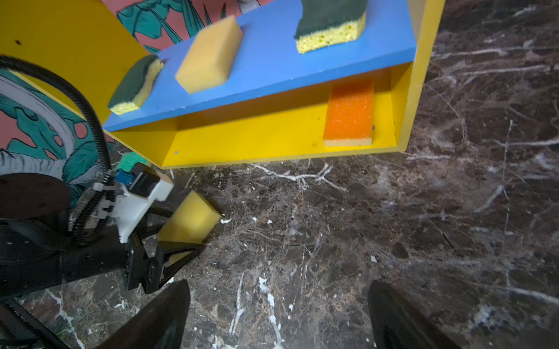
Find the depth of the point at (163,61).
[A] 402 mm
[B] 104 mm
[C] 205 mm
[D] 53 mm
A
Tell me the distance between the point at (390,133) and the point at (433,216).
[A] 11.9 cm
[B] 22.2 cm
A
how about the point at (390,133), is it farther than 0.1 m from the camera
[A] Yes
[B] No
A
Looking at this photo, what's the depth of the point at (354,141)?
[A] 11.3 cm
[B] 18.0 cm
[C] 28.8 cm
C
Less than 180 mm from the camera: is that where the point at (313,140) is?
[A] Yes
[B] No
B
